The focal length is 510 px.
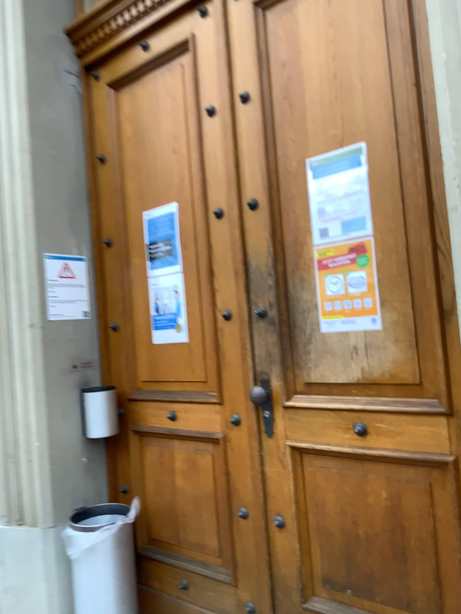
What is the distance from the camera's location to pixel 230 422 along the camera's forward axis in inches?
78.3

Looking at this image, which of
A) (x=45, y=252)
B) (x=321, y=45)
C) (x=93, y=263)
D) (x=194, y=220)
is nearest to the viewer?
(x=321, y=45)

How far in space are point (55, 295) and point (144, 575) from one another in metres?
1.32

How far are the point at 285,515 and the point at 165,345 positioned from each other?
84cm

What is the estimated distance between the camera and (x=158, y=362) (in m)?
2.25

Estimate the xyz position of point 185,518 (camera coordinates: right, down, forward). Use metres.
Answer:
(-0.19, 0.93, 2.16)

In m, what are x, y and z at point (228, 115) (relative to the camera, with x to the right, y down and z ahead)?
(-0.01, -0.72, 1.98)

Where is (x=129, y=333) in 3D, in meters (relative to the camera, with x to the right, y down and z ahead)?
(-0.47, 0.15, 2.37)

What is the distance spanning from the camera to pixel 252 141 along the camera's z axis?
1.88 metres

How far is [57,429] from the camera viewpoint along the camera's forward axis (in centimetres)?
221

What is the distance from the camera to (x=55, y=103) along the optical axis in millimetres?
2359

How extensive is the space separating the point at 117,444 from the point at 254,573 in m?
0.88

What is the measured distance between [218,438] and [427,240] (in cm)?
110

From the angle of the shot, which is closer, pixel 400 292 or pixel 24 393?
pixel 400 292

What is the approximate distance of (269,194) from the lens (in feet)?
6.14

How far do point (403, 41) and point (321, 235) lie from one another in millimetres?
640

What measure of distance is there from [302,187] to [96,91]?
4.35ft

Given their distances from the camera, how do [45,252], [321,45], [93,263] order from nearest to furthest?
[321,45]
[45,252]
[93,263]

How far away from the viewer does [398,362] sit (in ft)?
5.18

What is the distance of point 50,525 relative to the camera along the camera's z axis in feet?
7.17

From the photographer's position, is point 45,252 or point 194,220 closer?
point 194,220

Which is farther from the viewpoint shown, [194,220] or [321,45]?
[194,220]

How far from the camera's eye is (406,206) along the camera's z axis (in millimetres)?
1559
